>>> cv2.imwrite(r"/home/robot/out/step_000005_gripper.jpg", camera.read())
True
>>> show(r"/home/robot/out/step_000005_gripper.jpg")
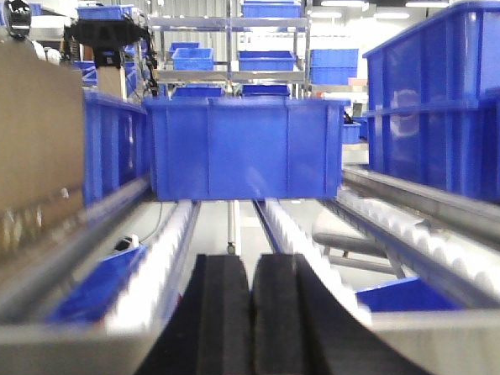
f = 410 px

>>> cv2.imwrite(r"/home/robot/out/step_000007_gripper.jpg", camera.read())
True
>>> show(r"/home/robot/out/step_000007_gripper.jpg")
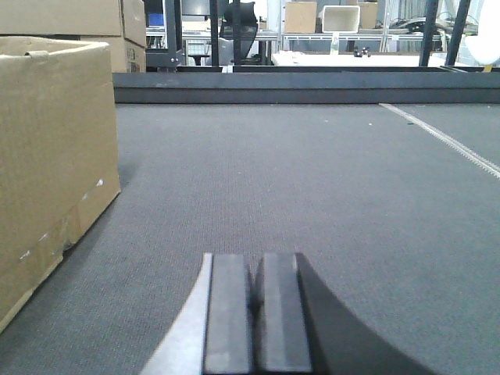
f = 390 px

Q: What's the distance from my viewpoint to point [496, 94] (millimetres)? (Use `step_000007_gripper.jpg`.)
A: Roughly 1055 mm.
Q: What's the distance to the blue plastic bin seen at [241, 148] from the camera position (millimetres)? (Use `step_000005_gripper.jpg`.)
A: Maybe 705 mm.
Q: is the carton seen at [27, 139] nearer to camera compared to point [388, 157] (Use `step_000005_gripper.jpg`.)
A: Yes.
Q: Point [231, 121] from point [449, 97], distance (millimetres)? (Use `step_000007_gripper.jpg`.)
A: I'd say 617 mm.
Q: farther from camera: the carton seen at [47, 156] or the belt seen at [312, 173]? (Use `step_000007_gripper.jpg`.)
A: That's the belt.
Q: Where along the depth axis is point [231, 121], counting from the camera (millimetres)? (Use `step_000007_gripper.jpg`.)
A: Roughly 840 mm.
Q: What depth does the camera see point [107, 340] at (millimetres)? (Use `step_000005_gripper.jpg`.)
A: Approximately 197 mm.
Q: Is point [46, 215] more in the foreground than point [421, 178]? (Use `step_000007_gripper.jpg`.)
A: Yes.
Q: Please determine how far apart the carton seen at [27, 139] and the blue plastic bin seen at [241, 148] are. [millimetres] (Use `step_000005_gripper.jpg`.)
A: Straight line: 357 mm.
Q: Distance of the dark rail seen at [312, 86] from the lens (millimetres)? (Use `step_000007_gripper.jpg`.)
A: Around 999 mm.
